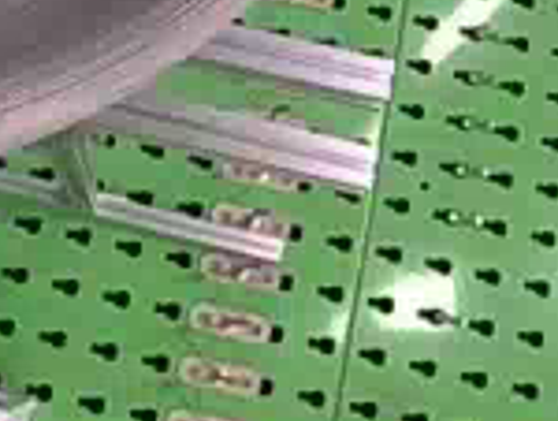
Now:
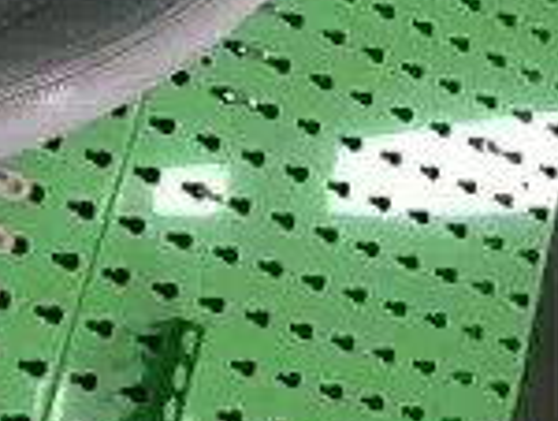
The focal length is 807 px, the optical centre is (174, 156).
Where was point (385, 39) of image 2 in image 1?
out of view
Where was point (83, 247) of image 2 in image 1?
[327, 383]
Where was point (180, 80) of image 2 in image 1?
[399, 206]
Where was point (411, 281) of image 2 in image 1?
out of view
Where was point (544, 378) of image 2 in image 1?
out of view
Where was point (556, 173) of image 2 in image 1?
out of view
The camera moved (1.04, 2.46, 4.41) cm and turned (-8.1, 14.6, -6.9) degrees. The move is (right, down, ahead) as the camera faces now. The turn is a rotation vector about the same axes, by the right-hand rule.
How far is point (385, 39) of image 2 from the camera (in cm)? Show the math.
In image 1: out of view, so can't triangulate
Depth by eye ≈ 86.2 cm
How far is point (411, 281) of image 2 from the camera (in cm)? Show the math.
In image 1: out of view, so can't triangulate
Depth by eye ≈ 85.8 cm
